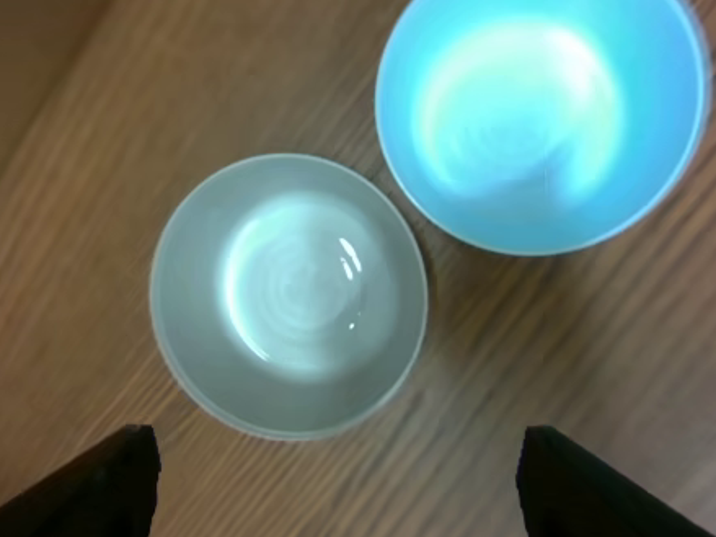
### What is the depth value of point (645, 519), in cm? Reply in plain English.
Looking through the camera, point (645, 519) is about 6.3 cm away.

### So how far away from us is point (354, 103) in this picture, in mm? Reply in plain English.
The camera sees point (354, 103) at a depth of 259 mm.

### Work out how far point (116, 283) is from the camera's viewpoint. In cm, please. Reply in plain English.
Point (116, 283) appears at a camera distance of 28.2 cm.

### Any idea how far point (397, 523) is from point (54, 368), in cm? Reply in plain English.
Measured in 3D, the distance from point (397, 523) to point (54, 368) is 20.6 cm.

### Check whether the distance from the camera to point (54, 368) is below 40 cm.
yes

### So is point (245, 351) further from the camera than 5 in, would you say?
yes

